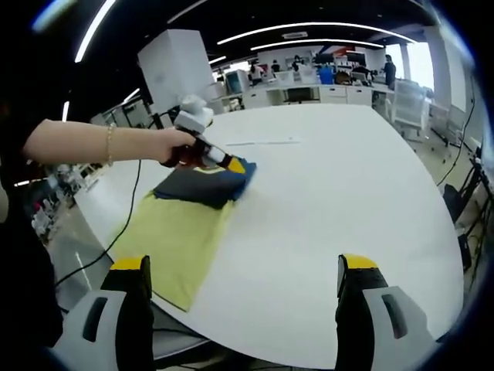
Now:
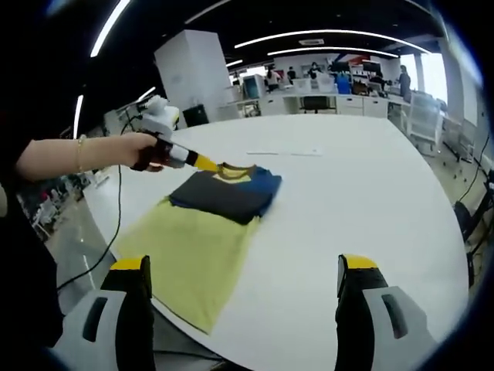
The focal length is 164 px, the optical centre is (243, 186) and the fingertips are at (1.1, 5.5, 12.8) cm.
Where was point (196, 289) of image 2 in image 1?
[176, 271]
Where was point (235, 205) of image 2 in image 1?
[211, 192]
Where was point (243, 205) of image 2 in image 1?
[218, 192]
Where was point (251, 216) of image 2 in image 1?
[225, 200]
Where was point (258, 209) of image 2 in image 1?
[232, 194]
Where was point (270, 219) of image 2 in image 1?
[245, 203]
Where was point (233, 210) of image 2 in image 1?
[209, 197]
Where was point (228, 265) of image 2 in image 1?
[203, 247]
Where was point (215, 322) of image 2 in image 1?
[193, 301]
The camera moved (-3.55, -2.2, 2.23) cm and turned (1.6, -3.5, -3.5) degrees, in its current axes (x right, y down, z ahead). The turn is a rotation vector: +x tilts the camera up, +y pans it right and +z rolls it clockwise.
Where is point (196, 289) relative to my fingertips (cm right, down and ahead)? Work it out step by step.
Same point in image 1: (176, 271)
Lens distortion: too large to triangulate
Depth ≈ 23.2 cm
Right of the camera ≈ -8.1 cm
Down from the camera ≈ 17.7 cm
From the fingertips = (right, down, depth) − fingertips = (-8.1, 17.7, 23.2) − (1.1, 5.5, 12.8) = (-9.2, 12.2, 10.4) cm
Is that point where the fingertips would close? no
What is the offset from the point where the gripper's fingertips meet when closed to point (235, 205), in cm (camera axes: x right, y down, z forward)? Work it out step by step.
Same point in image 1: (211, 192)
Lens distortion: small
Without the rotation = (211, 192) rotated by (-1.6, 3.5, 3.5) degrees = (221, 195)
Disparity in x = 221 − 235 = -14 px
Pixels from centre = 221 − 243 = -22 px
Depth = (focal length × move right − pixels from centre × move ahead) / disparity = (164 × (-3.55) − (-22) × 2.23) / (-14) = (-582.2 − (-49.06)) / (-14) = -533.14 / (-14) = 38.1 cm
Right of the camera = (x − centre x) × depth / focal length = (235 − 243) × 38.1 / 164 = -1.9 cm
Down from the camera = (y − centre y) × depth / focal length = (205 − 186) × 38.1 / 164 = 4.4 cm
From the fingertips = (right, down, depth) − fingertips = (-1.9, 4.4, 38.1) − (1.1, 5.5, 12.8) = (-3.0, -1.1, 25.3) cm
Is that point where the fingertips would close? no
